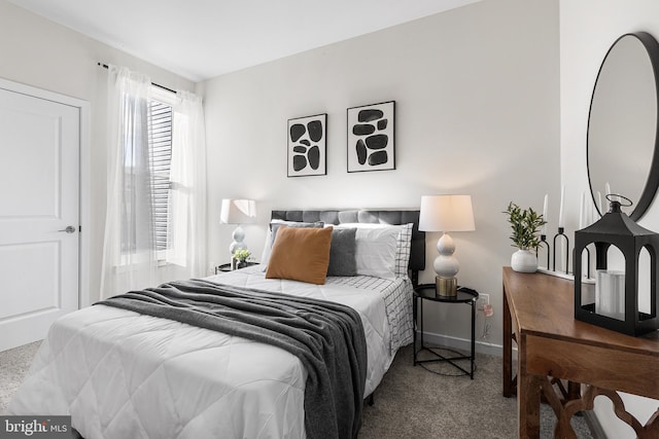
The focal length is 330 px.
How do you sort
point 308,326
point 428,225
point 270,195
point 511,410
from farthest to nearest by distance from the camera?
point 270,195 → point 428,225 → point 511,410 → point 308,326

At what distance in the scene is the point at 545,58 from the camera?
2.44 metres

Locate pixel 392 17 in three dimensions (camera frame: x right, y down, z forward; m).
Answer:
(0.55, -1.76, 2.90)

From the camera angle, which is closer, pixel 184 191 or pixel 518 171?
pixel 518 171

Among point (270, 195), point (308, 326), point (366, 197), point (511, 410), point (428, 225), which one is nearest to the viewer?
point (308, 326)

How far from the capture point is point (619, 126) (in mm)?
1395

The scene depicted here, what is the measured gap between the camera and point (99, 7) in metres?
2.75

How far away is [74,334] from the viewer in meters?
1.54

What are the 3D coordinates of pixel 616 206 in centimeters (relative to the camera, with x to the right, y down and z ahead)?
(87, -4, 101)

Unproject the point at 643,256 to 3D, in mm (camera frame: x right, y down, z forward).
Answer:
(1105, 131, 1171)

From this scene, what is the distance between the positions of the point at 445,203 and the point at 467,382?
4.02ft

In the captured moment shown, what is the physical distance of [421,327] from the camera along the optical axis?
2686 mm

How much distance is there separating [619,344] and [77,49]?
4261mm

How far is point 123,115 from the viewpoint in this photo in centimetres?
336

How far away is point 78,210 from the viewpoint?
124 inches

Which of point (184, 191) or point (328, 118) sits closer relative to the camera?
point (328, 118)

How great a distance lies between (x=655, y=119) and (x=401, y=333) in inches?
69.8

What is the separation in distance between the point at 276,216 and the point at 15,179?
220 centimetres

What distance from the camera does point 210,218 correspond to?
13.8ft

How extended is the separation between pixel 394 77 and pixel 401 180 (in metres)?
0.93

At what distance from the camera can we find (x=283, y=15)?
2871 mm

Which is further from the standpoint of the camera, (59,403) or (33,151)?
(33,151)

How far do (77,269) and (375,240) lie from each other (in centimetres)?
281
